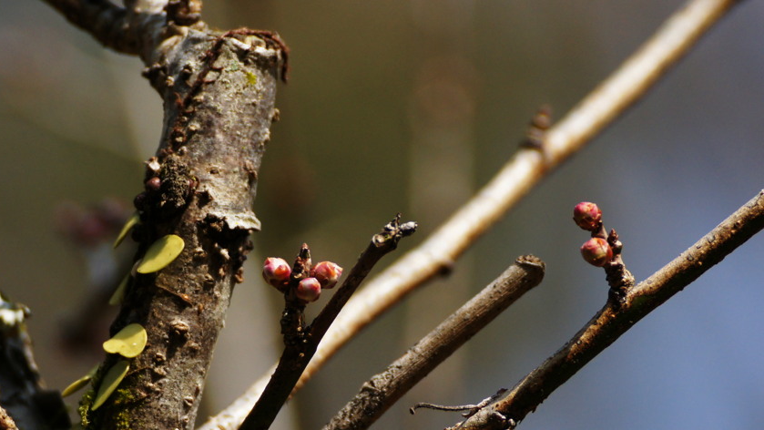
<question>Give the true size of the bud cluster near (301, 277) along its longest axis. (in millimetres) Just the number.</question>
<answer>13</answer>
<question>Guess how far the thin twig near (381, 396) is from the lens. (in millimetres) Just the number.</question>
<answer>200</answer>
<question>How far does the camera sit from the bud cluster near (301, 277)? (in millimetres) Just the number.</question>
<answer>176</answer>
